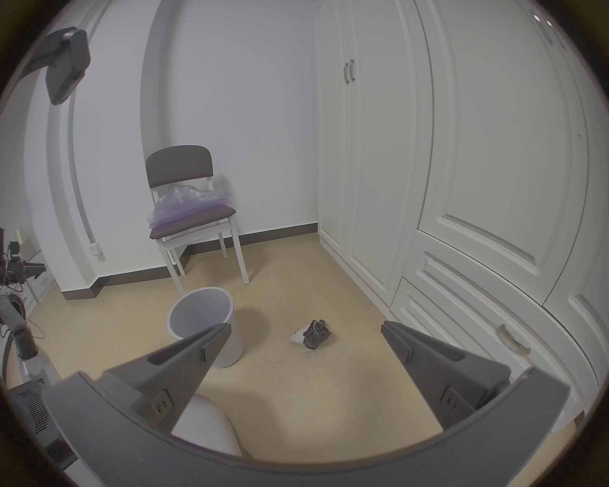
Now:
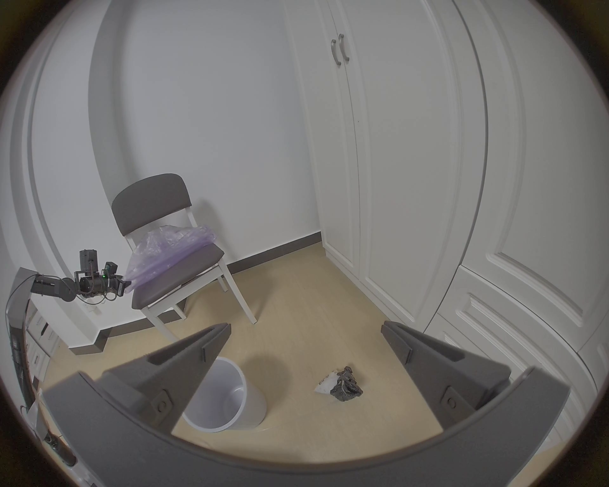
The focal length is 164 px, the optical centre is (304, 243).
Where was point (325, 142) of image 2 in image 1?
[330, 142]
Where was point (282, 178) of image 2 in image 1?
[292, 169]
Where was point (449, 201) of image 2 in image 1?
[408, 181]
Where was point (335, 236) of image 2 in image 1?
[328, 223]
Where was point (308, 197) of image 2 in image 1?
[312, 190]
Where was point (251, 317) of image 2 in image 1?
[245, 278]
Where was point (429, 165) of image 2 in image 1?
[396, 156]
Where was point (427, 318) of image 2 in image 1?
[395, 284]
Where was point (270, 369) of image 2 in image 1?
[253, 319]
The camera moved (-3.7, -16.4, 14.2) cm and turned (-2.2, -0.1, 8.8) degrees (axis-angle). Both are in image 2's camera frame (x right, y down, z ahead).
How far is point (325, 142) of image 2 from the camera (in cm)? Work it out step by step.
Same point in image 1: (330, 142)
Lens distortion: too large to triangulate
Estimated depth ≈ 65.9 cm
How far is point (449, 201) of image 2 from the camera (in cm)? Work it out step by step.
Same point in image 1: (408, 181)
Lens distortion: too large to triangulate
Estimated depth ≈ 28.7 cm
